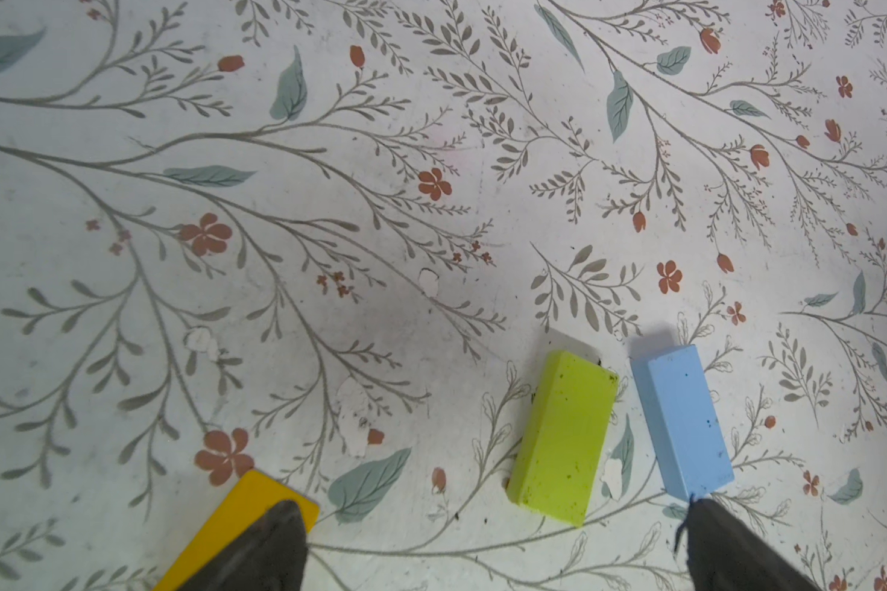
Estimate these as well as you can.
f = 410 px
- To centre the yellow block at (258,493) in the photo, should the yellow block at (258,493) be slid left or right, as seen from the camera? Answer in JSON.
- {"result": "right"}
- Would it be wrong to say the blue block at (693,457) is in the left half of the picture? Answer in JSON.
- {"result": "yes"}
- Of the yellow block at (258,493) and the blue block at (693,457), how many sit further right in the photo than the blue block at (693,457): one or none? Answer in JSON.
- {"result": "none"}
